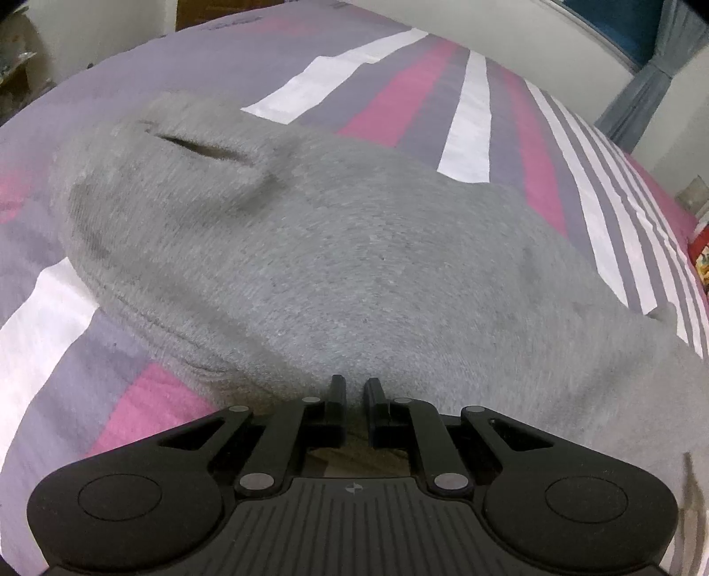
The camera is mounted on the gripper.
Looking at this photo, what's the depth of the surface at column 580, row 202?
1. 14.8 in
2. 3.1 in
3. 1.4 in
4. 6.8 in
1.
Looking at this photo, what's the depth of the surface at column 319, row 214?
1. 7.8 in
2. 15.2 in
1.
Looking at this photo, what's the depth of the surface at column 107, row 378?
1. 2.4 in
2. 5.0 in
2.
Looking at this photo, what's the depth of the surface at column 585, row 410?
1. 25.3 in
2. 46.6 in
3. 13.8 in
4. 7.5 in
4.
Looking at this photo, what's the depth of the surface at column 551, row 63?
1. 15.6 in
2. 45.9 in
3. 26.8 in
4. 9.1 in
2.
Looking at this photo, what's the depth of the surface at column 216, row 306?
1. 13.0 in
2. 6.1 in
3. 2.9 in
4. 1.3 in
2.
